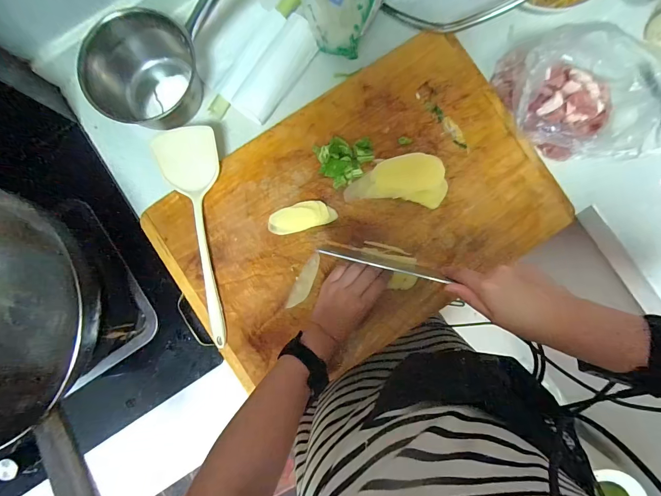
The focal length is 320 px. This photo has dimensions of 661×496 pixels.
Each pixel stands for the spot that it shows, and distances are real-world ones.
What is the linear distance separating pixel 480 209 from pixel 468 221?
0.026 metres

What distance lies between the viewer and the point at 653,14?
1.675ft

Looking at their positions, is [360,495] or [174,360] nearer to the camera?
[360,495]

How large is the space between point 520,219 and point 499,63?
0.832 ft

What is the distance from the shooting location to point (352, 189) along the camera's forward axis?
0.485m

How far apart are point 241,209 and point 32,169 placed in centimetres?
28.5

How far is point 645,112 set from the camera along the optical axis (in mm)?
447

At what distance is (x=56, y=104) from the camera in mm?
512

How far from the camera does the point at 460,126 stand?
0.490m

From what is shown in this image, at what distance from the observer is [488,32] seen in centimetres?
52.4

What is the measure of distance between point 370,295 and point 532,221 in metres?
0.284

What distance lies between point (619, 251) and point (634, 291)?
0.267 ft

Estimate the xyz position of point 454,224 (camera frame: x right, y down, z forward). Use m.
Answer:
(0.186, -0.035, 0.486)

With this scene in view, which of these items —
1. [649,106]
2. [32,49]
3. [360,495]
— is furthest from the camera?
[32,49]

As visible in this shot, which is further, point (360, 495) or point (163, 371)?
point (163, 371)

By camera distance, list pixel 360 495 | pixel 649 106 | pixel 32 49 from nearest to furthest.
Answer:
pixel 360 495
pixel 649 106
pixel 32 49

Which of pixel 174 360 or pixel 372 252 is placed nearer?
pixel 372 252

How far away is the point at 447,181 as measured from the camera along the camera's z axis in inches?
19.35

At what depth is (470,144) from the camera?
1.608 ft

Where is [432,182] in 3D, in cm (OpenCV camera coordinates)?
(14.6, -9.4, 46.4)

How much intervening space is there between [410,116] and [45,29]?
60.3 cm

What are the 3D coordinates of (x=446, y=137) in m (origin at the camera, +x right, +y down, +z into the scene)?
(0.175, -0.168, 0.491)

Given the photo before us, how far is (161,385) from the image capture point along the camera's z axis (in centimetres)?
51.3
